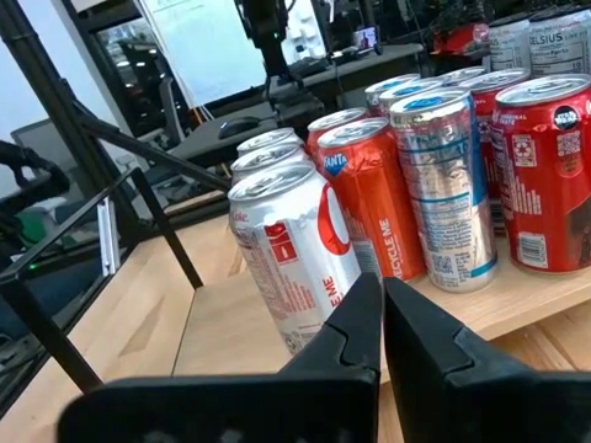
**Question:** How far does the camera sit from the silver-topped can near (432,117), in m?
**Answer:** 0.236

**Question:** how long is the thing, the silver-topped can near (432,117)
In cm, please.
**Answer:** 14.1

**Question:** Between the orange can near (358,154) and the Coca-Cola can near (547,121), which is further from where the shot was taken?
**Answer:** orange can

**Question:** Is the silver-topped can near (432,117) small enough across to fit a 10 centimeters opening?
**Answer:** yes

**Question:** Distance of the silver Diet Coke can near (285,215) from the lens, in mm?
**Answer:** 214

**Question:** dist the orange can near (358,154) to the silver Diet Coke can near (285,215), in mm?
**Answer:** 77

